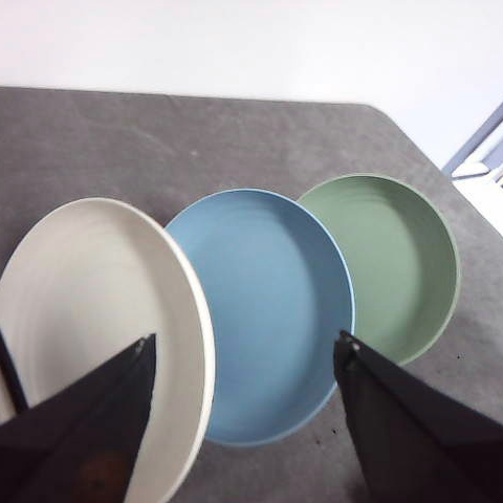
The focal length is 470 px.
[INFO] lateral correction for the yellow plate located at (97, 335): left
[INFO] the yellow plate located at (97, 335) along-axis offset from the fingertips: 17.9 centimeters
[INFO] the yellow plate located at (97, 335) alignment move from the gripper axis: left: 10.5 centimeters, then down: 10.1 centimeters
